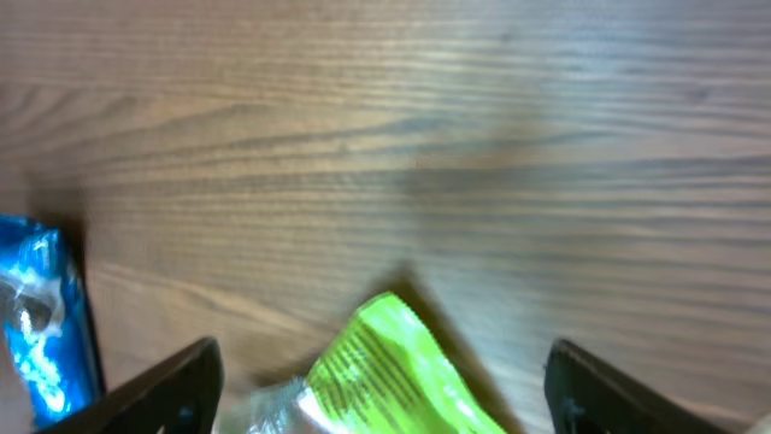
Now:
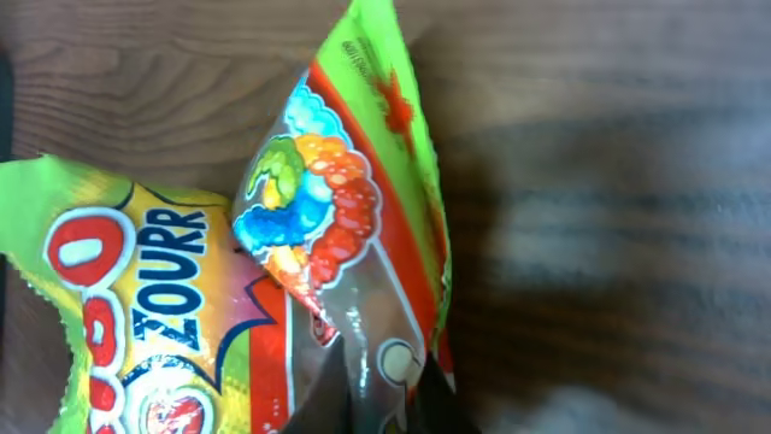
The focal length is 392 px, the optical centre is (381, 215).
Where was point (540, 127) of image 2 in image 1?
[194, 120]
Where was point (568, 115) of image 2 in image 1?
[202, 114]
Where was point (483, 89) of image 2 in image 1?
[169, 103]
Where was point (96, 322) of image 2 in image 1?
out of view
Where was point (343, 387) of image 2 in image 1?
on the gripper
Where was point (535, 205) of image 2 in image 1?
[201, 155]
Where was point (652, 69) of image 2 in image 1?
[223, 93]
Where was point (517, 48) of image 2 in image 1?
[177, 84]
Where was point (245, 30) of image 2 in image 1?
[39, 69]
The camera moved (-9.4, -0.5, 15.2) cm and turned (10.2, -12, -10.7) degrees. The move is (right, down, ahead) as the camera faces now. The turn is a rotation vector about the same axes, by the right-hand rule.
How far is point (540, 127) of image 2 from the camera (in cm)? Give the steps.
Same point in image 1: (194, 120)
Lens distortion: small
Without the rotation = (194, 120) rotated by (-10.2, 12, 10.7) degrees = (303, 173)
Shift in x = 303 - 540 = -237 px
Pixels from centre = 303 - 381 = -78 px
Depth = (focal length * move right - pixels from centre * move ahead) / shift = (392 * (-9.4) - (-78) * 15.2) / (-237) = (-3684.8 - (-1185.6)) / (-237) = -2499.2 / (-237) = 10.5 cm
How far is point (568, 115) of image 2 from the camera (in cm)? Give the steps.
Same point in image 1: (202, 114)
Lens distortion: small
Without the rotation = (202, 114) rotated by (-10.2, 12, 10.7) degrees = (311, 169)
Shift in x = 311 - 568 = -257 px
Pixels from centre = 311 - 381 = -70 px
Depth = (focal length * move right - pixels from centre * move ahead) / shift = (392 * (-9.4) - (-70) * 15.2) / (-257) = (-3684.8 - (-1064)) / (-257) = -2620.8 / (-257) = 10.2 cm
